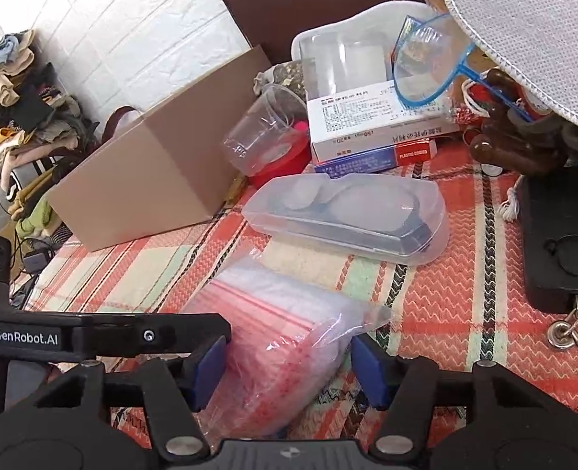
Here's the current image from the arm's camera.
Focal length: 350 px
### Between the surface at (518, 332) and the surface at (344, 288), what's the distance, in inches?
Approximately 3.8 in.

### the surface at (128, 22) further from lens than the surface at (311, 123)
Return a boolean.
True

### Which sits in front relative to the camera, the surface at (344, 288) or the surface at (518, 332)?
The surface at (518, 332).

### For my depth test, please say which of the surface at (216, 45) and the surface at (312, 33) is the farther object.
The surface at (216, 45).

